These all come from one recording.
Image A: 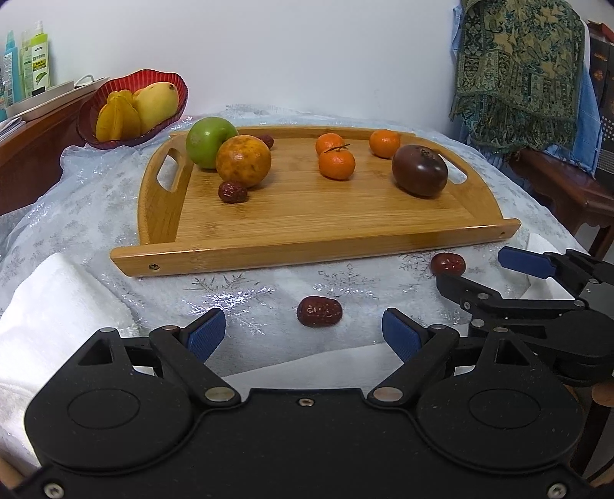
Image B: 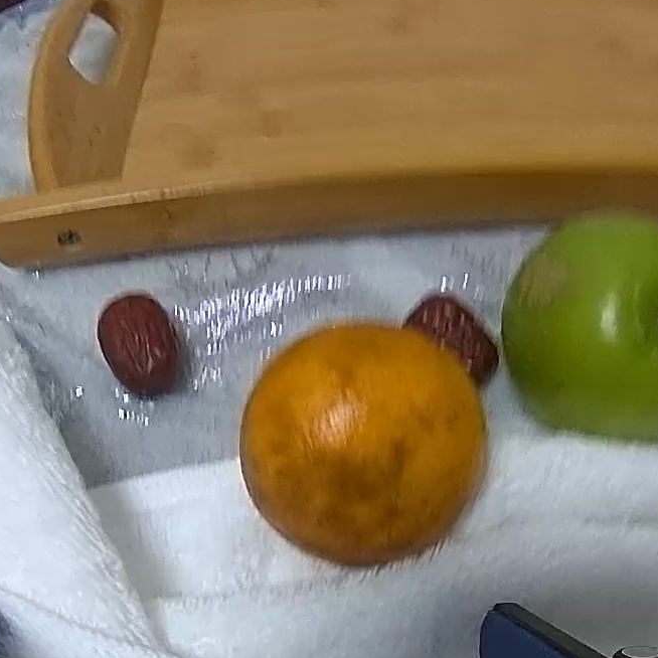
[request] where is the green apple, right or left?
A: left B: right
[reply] B: right
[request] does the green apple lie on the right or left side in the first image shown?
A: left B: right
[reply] A: left
